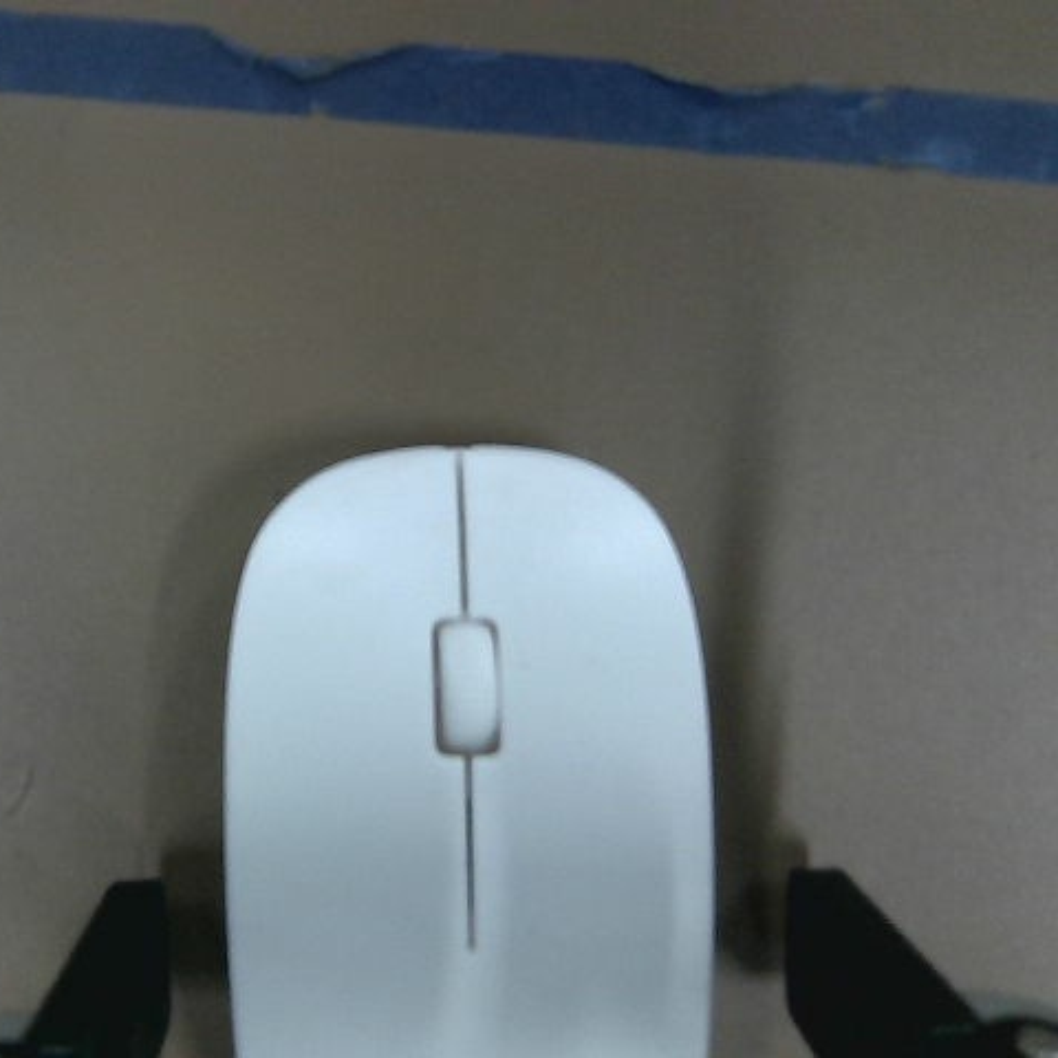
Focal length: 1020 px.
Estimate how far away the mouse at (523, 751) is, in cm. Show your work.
Actual size ~ 5.6 cm
Opposite edges: (225, 751), (708, 751)
Apparent size = 708 - 225 = 483 px
Distance = focal length * actual size / apparent size = 1020 * 5.6 / 483 = 11.8 cm
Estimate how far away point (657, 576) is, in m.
0.120
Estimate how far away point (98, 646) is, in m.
0.141
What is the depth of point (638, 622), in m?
0.118
